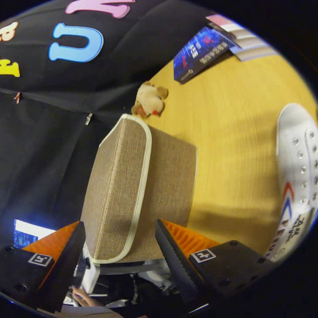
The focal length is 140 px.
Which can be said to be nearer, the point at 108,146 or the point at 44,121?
the point at 108,146

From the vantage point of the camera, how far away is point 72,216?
33.88 inches

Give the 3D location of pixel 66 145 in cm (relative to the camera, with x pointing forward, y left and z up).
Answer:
(95.4, 70.7, 13.4)

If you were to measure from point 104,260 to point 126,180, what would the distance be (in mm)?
157

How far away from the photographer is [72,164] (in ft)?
3.115

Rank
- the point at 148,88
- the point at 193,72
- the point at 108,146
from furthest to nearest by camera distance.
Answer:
the point at 148,88
the point at 193,72
the point at 108,146

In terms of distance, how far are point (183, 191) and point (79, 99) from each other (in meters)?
1.179

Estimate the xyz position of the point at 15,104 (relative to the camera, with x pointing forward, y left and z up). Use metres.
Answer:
(0.751, 1.259, 0.637)

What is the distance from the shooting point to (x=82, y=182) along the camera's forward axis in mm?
959

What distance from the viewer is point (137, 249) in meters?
0.201

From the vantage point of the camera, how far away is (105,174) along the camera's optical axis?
0.218 m

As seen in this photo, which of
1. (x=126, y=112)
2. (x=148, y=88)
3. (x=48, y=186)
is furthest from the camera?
(x=126, y=112)

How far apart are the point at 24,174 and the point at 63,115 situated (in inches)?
25.85

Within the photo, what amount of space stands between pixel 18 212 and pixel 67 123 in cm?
93.9

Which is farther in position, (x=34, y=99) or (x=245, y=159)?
(x=34, y=99)

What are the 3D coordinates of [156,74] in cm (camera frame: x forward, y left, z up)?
(69.7, -2.2, 54.4)

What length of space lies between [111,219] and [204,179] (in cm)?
20.0

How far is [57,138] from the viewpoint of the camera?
0.926 meters

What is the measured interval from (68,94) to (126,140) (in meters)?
1.136

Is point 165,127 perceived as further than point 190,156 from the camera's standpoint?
Yes

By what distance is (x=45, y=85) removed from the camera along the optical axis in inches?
29.86

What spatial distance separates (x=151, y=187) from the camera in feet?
0.785

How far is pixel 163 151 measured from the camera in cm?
26.9
